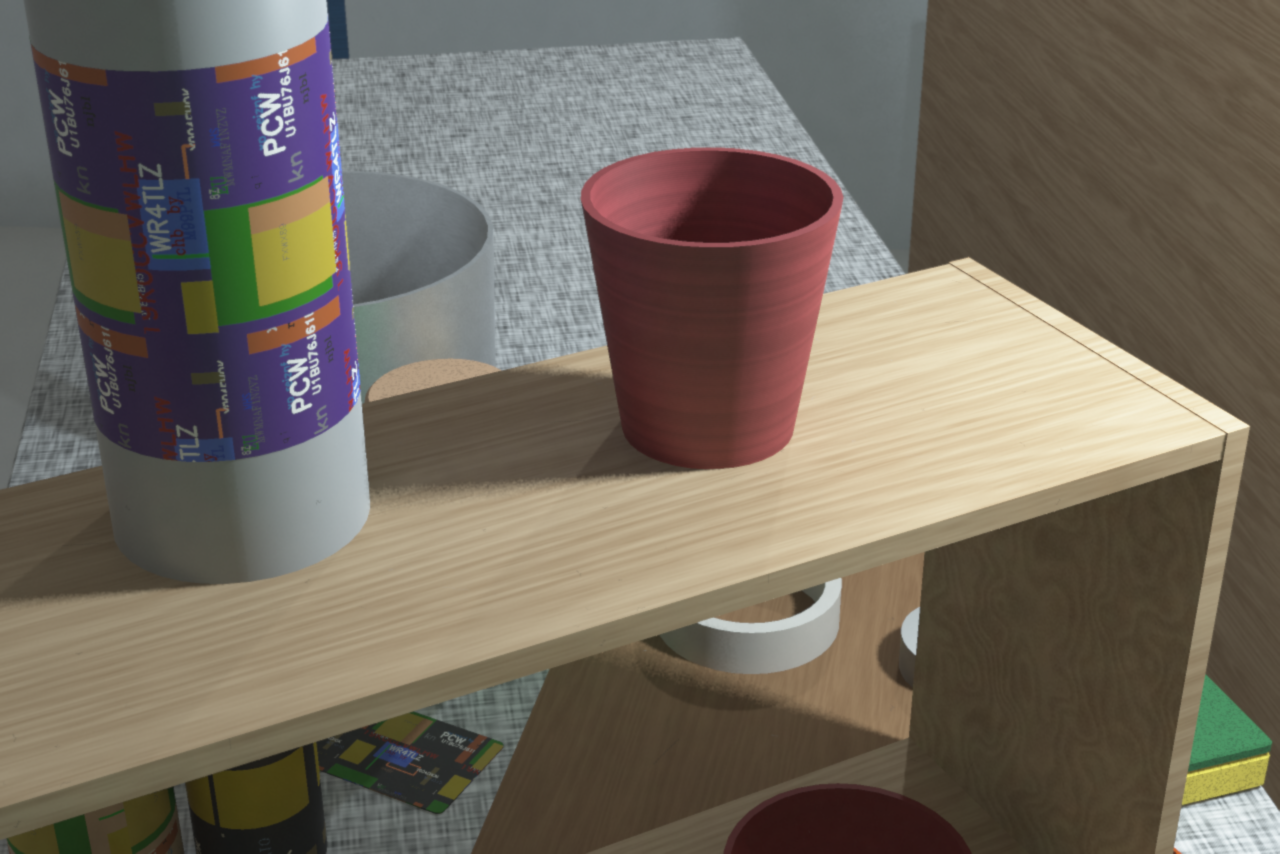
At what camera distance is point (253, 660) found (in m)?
0.493

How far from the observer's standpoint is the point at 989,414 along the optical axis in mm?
610

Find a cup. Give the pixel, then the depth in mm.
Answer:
(710, 305), 542 mm

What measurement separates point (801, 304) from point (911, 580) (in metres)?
0.423

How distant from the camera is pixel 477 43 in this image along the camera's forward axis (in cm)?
322.6

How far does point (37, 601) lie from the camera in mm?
518

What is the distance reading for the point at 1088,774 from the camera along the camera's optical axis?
2.331 ft

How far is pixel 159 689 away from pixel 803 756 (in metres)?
0.408

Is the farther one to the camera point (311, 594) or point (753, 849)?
point (753, 849)

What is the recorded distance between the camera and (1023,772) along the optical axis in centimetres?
75.1

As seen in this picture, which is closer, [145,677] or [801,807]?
[145,677]

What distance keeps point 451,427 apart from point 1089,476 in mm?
203

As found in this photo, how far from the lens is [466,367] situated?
2.969 feet

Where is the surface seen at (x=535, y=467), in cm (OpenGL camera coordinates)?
(-3.3, -1.3, -58.1)

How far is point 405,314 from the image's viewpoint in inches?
38.94

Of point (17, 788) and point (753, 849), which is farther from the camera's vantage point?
point (753, 849)

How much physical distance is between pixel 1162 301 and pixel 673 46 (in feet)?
1.962

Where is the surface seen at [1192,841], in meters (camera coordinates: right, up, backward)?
(0.233, -0.174, -0.782)
